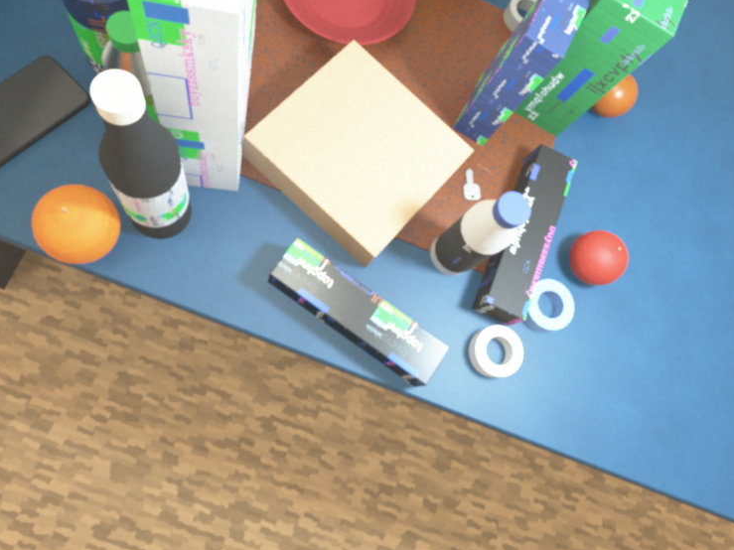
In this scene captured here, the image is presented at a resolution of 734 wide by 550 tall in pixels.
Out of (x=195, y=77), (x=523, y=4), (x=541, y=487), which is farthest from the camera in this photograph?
(x=541, y=487)

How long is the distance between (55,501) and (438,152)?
1.001 metres

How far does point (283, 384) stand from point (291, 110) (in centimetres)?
77.5

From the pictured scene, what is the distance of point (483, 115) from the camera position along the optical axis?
0.630 meters

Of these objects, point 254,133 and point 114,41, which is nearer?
point 114,41

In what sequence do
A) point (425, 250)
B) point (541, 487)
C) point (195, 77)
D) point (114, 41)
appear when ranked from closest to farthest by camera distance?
1. point (195, 77)
2. point (114, 41)
3. point (425, 250)
4. point (541, 487)

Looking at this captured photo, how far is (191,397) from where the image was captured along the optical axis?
3.914ft

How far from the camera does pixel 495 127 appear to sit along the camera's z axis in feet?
2.095

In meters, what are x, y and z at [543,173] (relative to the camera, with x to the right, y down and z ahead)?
(0.197, -0.114, 0.644)

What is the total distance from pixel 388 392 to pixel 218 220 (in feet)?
2.579

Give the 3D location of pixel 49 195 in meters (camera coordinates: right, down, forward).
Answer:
(-0.281, -0.071, 0.508)

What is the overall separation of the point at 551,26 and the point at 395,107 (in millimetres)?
172

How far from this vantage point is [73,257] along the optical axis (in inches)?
20.22

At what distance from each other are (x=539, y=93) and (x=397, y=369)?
0.351 metres

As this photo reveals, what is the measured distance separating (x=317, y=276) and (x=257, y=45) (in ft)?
0.930

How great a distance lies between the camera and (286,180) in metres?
0.579

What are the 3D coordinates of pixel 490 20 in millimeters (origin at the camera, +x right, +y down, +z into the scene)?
(155, -321, 725)

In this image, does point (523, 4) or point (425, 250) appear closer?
point (425, 250)

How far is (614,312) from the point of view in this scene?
67.1cm

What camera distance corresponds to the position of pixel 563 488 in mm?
1322

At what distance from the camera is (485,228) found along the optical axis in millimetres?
518

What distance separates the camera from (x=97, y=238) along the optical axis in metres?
0.513
